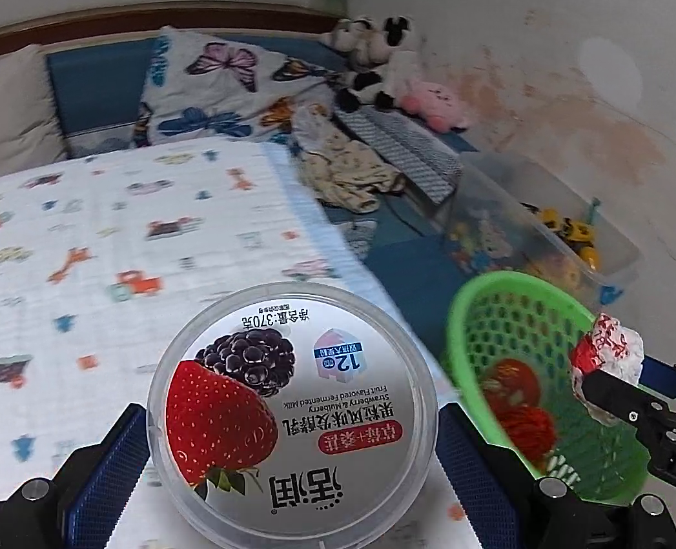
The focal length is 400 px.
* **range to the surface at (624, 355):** 18.8 cm
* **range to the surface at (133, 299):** 28.4 cm
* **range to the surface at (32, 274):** 27.4 cm
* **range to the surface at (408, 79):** 114.8 cm
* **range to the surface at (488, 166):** 93.1 cm
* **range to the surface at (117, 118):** 98.1 cm
